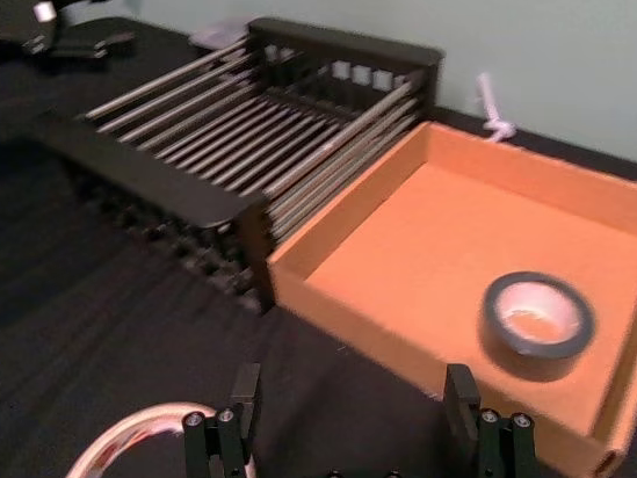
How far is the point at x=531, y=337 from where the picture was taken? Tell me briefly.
Seen from the camera, the point at x=531, y=337 lies at a depth of 0.263 m.
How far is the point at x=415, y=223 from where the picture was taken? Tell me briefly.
Seen from the camera, the point at x=415, y=223 lies at a depth of 0.348 m.
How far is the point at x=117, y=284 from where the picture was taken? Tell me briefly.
Seen from the camera, the point at x=117, y=284 lies at a depth of 0.330 m.
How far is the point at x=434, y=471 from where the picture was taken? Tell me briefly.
Seen from the camera, the point at x=434, y=471 lies at a depth of 0.216 m.
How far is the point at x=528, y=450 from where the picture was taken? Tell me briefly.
Seen from the camera, the point at x=528, y=450 lies at a depth of 0.142 m.
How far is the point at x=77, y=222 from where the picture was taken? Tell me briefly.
Seen from the camera, the point at x=77, y=222 lies at a depth of 0.390 m.
